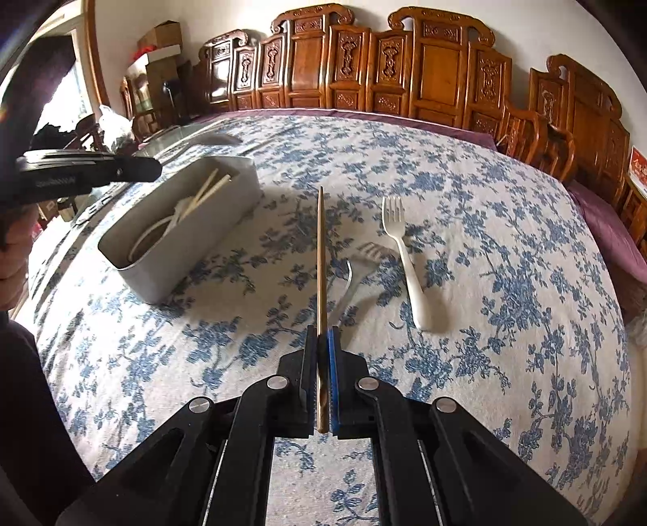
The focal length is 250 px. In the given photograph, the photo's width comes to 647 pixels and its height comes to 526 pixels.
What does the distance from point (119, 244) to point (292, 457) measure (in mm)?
301

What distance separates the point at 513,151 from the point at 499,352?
33.54 inches

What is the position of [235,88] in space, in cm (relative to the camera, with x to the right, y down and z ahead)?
(-57.7, -123.8, 125.3)

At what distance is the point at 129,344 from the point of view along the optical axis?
0.178 m

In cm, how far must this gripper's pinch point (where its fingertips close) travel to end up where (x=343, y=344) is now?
5.3

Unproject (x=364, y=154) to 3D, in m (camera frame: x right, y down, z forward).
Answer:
(0.072, -0.204, 0.391)

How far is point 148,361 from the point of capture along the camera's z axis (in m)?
0.169

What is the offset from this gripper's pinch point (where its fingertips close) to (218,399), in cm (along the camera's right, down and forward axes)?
(-7.6, 5.4, 2.2)

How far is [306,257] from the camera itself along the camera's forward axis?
0.237 m

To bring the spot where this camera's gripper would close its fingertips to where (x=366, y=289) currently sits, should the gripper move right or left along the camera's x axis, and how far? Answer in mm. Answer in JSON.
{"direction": "right", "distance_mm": 37}

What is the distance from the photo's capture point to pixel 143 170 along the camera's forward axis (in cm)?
13.6

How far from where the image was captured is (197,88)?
4.429ft

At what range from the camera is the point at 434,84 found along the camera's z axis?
818 millimetres

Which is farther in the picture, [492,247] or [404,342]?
[492,247]

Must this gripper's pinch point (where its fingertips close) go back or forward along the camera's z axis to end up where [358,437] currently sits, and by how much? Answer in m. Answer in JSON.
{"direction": "back", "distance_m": 0.062}

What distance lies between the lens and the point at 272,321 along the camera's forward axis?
0.634 feet

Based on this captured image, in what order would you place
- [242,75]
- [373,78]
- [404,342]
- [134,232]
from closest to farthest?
[404,342], [134,232], [373,78], [242,75]

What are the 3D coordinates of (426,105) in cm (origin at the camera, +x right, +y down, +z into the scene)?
(48.9, -78.5, 90.0)

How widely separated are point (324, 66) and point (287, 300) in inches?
53.56

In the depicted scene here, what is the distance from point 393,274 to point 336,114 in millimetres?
1068

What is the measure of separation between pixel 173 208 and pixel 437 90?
1.185m

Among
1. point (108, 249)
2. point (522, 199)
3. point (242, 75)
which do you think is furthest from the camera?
point (242, 75)

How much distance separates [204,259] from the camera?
245 mm

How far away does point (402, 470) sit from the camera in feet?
0.141

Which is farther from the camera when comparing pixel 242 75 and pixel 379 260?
pixel 242 75

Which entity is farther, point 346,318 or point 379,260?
point 379,260

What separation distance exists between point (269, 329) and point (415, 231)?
180 millimetres
